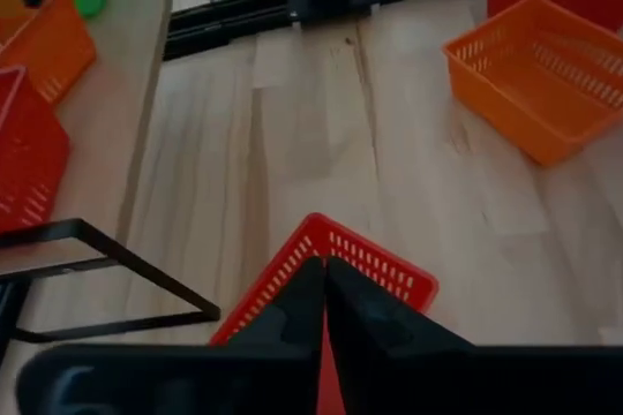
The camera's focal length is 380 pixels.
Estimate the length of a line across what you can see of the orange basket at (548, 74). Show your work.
Physical size ~ 12.1 cm
Edge pixels: (501, 131), (588, 22)
Apparent size = sqrt((588 - 501)**2 + (131 - 22)**2) = 139 px
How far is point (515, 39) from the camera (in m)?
0.388
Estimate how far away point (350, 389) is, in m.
0.081
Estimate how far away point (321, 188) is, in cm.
38.1
